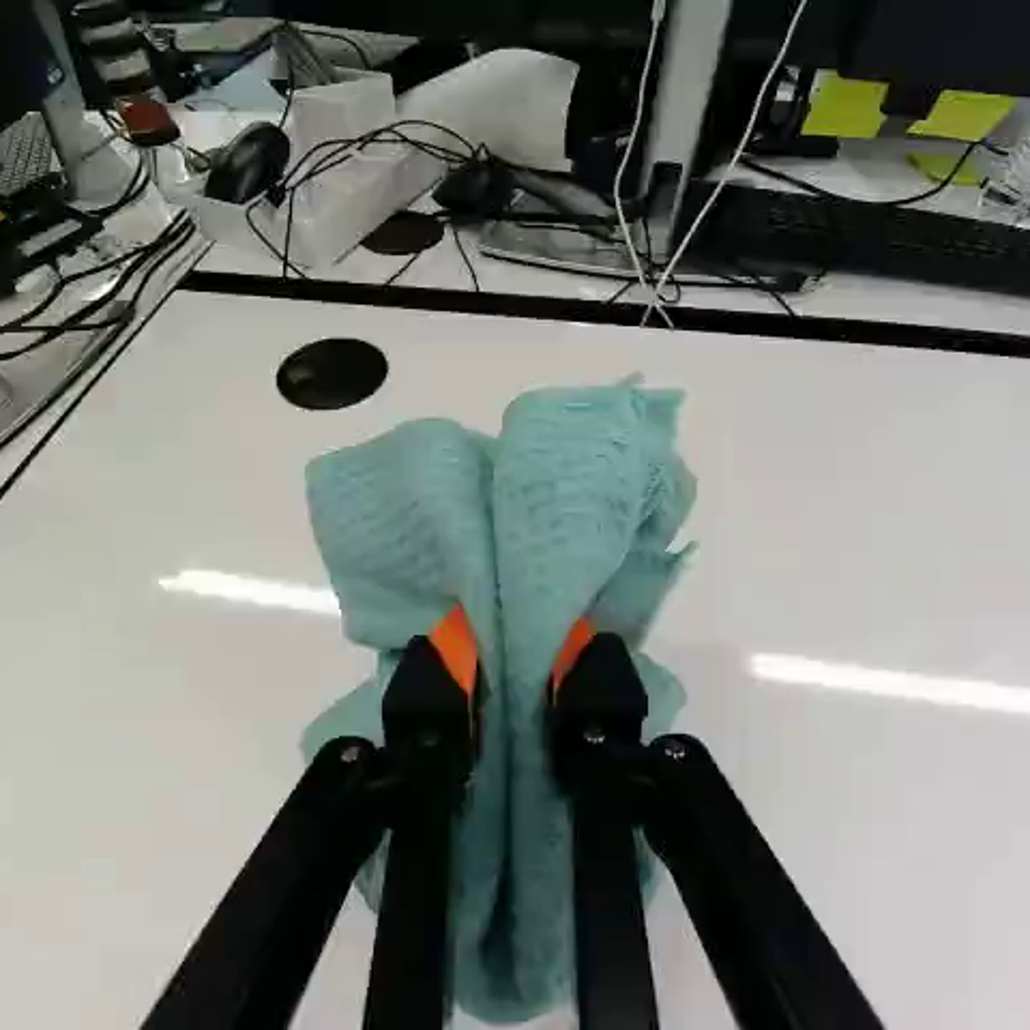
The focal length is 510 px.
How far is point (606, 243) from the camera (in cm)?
49.5
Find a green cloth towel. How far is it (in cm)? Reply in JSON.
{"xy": [543, 524], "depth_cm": 15.9}
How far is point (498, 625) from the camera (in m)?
0.153
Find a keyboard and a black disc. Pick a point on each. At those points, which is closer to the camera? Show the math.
Keyboard: pixel (758, 230), depth ~ 47.0 cm
Black disc: pixel (333, 374), depth ~ 41.0 cm
Compare the depths: 41.0 < 47.0
Closer: black disc
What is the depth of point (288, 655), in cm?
27.9
